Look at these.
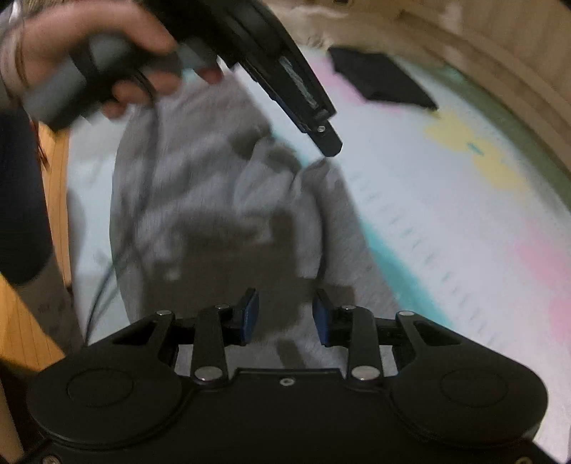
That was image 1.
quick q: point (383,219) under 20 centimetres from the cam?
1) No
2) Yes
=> 1
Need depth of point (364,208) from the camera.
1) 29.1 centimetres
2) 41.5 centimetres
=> 1
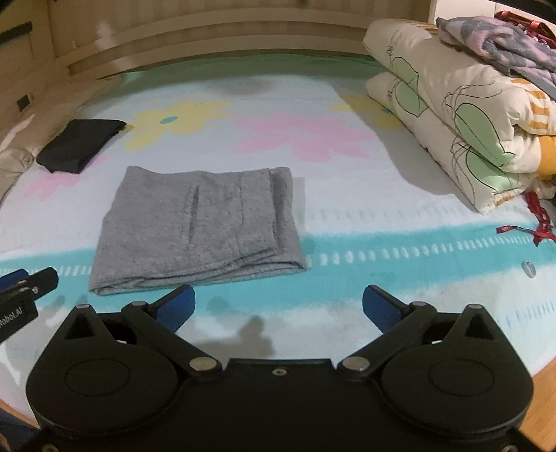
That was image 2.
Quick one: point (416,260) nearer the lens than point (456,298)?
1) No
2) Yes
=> 1
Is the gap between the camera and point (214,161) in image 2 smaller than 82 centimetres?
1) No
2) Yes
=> 2
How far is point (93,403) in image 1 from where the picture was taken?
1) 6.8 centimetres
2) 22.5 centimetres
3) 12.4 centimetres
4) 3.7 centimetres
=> 4
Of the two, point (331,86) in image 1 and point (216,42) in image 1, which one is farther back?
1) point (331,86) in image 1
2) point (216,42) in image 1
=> 1
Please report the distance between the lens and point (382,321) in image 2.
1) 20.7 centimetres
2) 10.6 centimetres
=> 2
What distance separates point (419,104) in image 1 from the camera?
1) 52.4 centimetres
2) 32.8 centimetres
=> 1
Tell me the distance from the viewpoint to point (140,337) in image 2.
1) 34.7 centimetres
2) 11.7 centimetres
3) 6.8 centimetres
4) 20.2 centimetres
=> 3
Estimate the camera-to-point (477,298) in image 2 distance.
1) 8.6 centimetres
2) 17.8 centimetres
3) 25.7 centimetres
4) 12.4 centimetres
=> 3
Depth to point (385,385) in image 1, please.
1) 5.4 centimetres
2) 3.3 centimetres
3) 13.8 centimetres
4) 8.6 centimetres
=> 1
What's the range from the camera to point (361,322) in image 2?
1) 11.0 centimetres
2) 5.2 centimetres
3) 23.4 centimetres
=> 3
